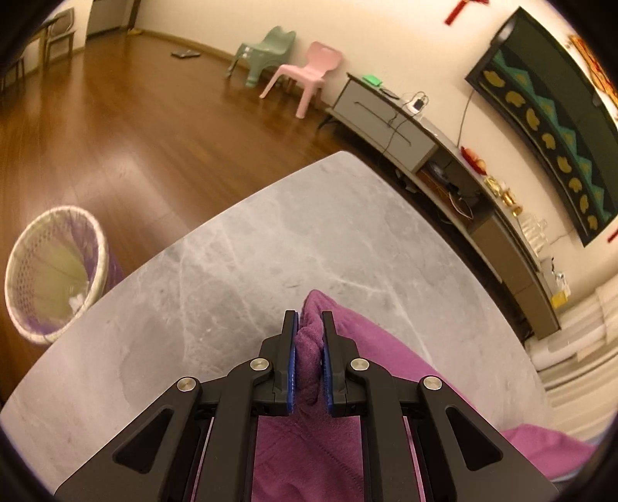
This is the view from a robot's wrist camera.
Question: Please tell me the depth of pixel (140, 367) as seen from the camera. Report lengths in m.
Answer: About 0.125 meters.

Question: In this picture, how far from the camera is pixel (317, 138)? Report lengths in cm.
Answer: About 125.2 centimeters.

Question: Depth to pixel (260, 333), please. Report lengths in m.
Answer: About 0.178 meters.

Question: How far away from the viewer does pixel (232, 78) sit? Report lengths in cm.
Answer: About 134.0 centimeters.

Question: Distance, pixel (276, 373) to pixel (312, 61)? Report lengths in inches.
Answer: About 70.6 inches.

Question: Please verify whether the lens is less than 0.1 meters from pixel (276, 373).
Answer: Yep.

